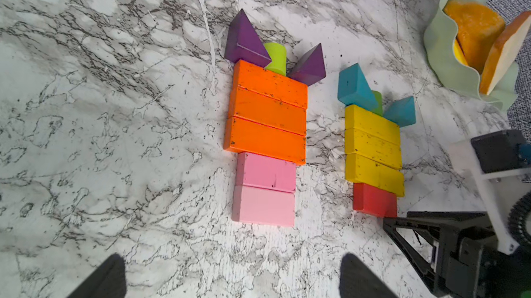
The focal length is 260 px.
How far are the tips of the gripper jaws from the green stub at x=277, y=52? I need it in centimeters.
About 22.9 centimeters

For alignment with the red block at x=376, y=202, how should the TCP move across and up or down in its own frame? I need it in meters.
0.172 meters to the right and 0.129 meters down

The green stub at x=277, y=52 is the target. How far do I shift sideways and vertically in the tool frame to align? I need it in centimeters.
5.5 centimeters to the right and 2.1 centimeters up

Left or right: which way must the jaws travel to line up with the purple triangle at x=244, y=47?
Right

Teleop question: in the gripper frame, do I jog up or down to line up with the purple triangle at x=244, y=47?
Up

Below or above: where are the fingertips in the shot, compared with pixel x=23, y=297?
Above

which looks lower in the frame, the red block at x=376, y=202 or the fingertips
The fingertips

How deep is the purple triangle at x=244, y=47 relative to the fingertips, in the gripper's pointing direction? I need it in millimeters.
About 191 millimeters

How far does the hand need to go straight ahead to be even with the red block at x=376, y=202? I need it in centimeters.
About 16.6 centimeters

